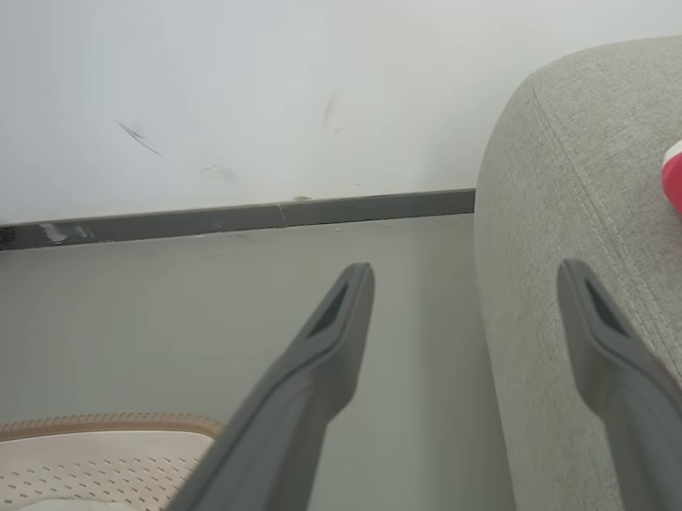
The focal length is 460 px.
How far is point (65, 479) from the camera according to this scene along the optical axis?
1.549 ft

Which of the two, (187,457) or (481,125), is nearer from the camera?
(187,457)

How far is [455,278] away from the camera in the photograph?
68.4 centimetres

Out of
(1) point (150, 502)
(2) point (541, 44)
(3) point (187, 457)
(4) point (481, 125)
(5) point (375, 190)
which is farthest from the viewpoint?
(5) point (375, 190)

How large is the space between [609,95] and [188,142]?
1.997 feet

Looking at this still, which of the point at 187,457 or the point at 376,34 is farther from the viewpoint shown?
the point at 376,34

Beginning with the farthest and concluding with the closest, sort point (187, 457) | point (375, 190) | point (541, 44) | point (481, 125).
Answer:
point (375, 190) > point (481, 125) > point (541, 44) > point (187, 457)

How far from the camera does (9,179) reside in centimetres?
82.3

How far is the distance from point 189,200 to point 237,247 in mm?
104

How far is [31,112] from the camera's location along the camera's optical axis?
2.437ft

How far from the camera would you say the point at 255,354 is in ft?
2.119

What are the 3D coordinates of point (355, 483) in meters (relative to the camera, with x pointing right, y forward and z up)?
(0.014, 0.492, -0.248)

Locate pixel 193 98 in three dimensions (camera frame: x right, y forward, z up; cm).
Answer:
(-19.2, 70.0, 21.0)

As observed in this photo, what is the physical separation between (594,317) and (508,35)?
1.972 ft

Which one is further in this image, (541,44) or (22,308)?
(22,308)

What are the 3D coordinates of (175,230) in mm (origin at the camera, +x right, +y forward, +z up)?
(-267, 852, 40)

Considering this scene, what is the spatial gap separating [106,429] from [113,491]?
10.9 centimetres

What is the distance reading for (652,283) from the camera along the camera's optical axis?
0.582 feet

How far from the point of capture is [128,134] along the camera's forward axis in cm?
74.9

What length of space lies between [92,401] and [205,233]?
31.8 centimetres

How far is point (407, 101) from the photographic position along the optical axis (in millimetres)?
660

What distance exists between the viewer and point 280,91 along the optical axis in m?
0.675

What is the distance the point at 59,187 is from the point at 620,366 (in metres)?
0.898
